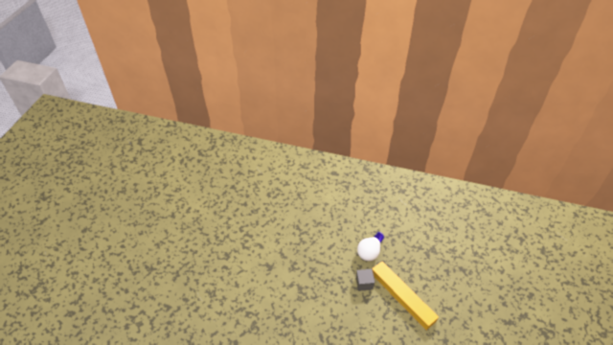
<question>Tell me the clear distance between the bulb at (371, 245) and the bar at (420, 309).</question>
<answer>0.012 m</answer>
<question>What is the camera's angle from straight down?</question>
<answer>41 deg</answer>
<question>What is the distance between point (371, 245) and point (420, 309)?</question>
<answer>0.130 m</answer>
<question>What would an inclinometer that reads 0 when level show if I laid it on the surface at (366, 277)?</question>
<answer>0 deg</answer>
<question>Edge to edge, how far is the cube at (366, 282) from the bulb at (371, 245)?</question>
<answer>0.023 m</answer>
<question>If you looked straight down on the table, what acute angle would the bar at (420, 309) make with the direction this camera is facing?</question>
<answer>39 deg</answer>
